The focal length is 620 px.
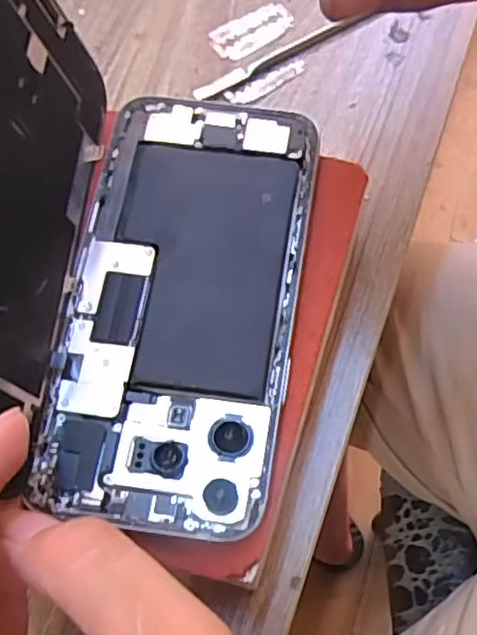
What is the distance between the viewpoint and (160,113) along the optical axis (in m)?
0.256

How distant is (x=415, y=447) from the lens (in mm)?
444

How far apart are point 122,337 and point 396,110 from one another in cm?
18.1

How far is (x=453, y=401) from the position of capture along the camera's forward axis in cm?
42.6

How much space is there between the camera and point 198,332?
213 millimetres

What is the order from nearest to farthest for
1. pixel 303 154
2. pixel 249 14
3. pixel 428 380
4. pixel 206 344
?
pixel 206 344 → pixel 303 154 → pixel 249 14 → pixel 428 380

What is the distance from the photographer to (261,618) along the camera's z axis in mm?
208

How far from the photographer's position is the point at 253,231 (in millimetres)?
232

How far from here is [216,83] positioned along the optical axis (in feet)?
1.062

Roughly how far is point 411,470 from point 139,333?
0.317 metres

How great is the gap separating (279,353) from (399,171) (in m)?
0.130

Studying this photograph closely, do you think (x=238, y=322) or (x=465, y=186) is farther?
(x=465, y=186)

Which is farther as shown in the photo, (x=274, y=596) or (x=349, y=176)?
(x=349, y=176)

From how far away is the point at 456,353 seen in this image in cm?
43.2

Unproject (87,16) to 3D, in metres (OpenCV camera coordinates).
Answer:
(-0.073, -0.143, 0.349)

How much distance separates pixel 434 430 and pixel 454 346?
61 mm

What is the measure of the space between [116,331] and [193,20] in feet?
0.657

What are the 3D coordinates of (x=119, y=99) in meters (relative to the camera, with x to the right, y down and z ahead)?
(-0.056, -0.099, 0.327)

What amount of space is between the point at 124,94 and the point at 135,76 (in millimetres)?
11

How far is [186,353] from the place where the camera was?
0.689 ft

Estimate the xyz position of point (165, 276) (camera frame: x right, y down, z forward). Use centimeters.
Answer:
(-2.5, -1.2, 22.4)

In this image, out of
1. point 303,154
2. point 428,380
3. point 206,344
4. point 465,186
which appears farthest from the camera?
point 465,186
